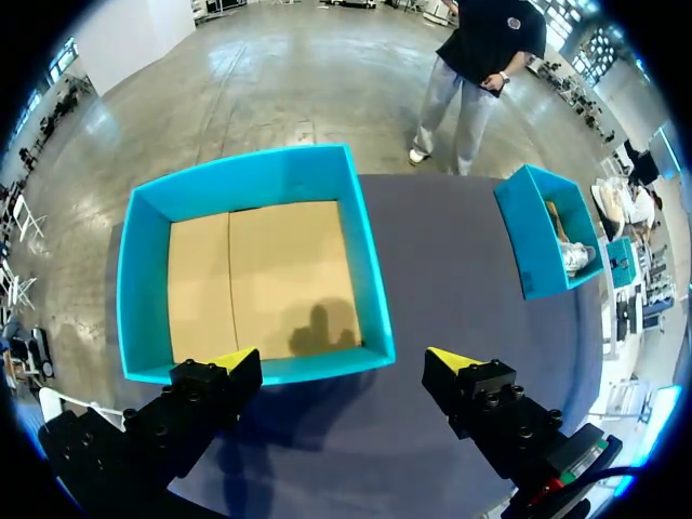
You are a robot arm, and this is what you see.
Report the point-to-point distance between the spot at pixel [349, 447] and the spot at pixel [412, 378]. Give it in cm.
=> About 17.2 centimeters, straight-line.
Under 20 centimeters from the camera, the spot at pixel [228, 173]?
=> No.
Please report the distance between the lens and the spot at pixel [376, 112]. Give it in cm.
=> Depth: 158.1 centimeters.
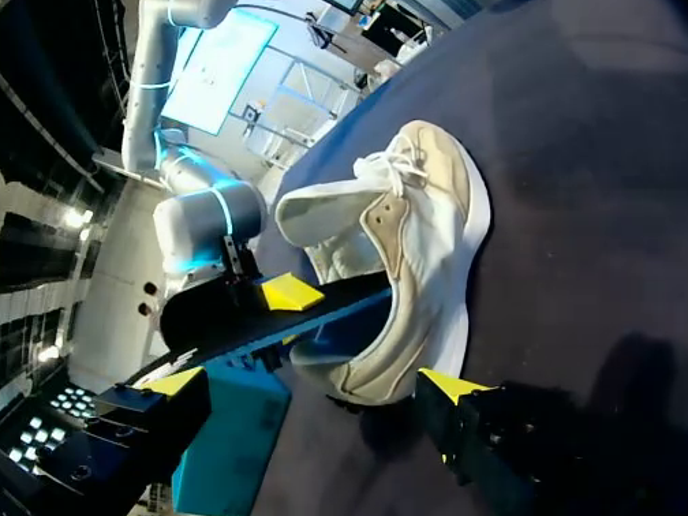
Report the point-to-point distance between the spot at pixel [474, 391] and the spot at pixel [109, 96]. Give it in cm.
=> About 690.9 centimeters, straight-line.
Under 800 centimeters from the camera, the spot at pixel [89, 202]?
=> Yes.
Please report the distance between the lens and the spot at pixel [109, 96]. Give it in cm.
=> Depth: 374.5 centimeters.
